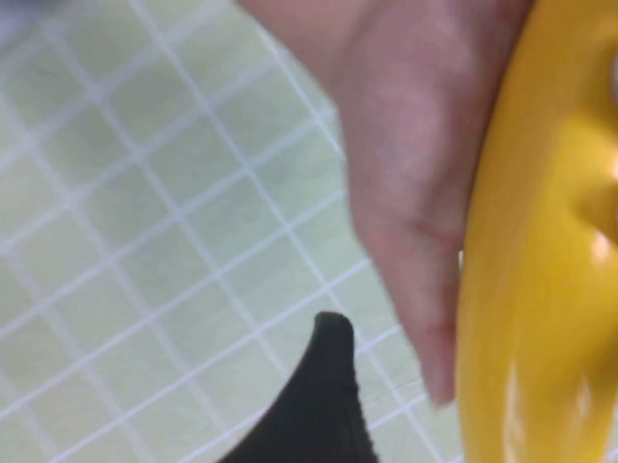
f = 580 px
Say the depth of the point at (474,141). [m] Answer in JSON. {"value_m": 0.135}
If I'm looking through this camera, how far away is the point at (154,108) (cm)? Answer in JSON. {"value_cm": 33.2}
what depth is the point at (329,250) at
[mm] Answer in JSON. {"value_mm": 329}
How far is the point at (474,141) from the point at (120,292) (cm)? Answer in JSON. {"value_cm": 25.9}
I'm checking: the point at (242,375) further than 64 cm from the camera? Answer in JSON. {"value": false}
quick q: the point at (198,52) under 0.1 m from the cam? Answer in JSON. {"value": false}
